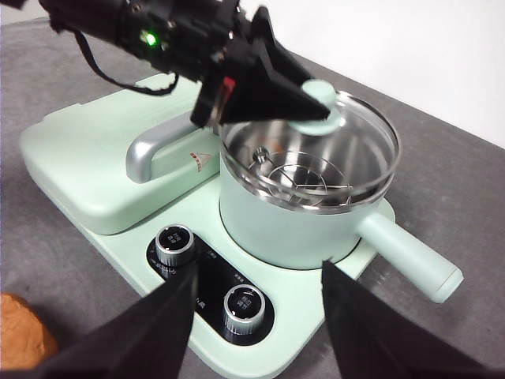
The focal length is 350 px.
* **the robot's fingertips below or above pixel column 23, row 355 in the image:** Above.
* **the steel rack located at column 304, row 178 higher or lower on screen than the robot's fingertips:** Higher.
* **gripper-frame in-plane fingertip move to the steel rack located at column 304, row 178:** 0.046 meters right; 0.050 meters down.
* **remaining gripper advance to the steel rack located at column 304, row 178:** 0.240 meters.
